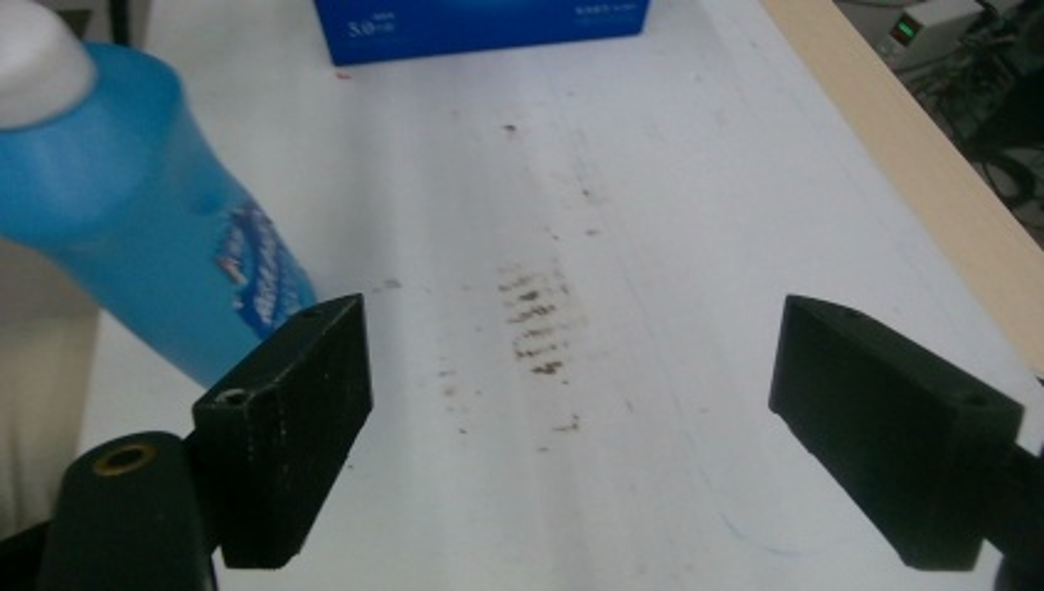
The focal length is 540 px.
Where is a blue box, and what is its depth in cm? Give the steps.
Pixel: (375, 30)
Edge pixels: (326, 33), (636, 33)
Apparent size = 636 − 326 = 310 px
Physical size ≈ 23.8 cm
Distance from the camera = focal length × physical size ÷ apparent size = 540 × 23.8 ÷ 310 = 41.5 cm
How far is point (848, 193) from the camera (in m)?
0.359
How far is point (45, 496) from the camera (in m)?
0.401
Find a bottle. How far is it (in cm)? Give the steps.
Pixel: (124, 203)
Edge pixels: (67, 272), (186, 112)
Apparent size = √((186 − 67)² + (272 − 112)²) = 199 px
Physical size ≈ 5.9 cm
Distance from the camera = focal length × physical size ÷ apparent size = 540 × 5.9 ÷ 199 = 16.0 cm
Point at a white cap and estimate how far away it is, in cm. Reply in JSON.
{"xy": [48, 72], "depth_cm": 12.8}
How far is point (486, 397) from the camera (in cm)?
28.2
